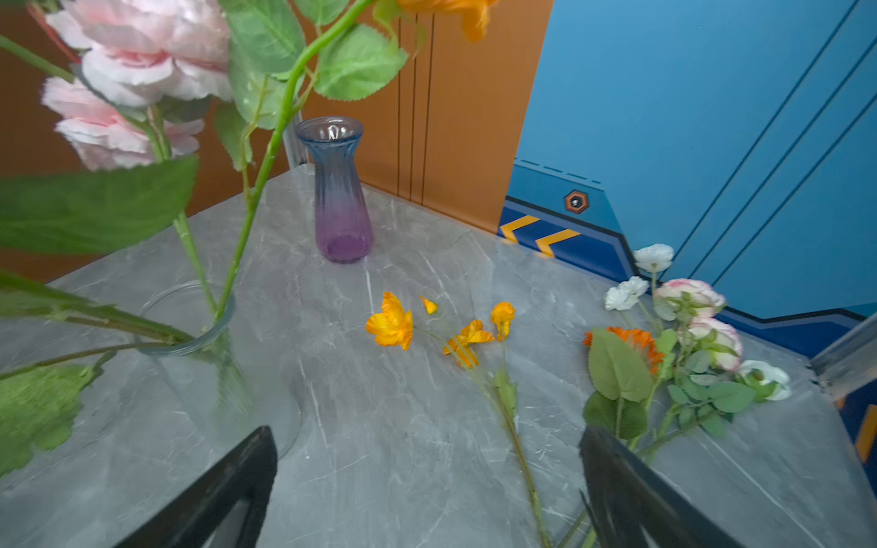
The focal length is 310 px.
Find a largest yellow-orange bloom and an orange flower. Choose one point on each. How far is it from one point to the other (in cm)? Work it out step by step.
Largest yellow-orange bloom: at (479, 19), depth: about 13.5 cm
Orange flower: at (391, 326), depth: about 32.3 cm
Gap in the image plane: about 17.3 cm
Depth gap = 32.3 - 13.5 = 18.8 cm
Total distance = sqrt(gap in the image plane^2 + depth gap^2) = sqrt(17.3^2 + 18.8^2) = 25.5 cm
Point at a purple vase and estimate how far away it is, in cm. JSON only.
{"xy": [339, 210], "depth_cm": 52.6}
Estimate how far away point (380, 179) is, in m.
0.815
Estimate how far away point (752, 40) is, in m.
0.383
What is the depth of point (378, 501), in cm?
32.2
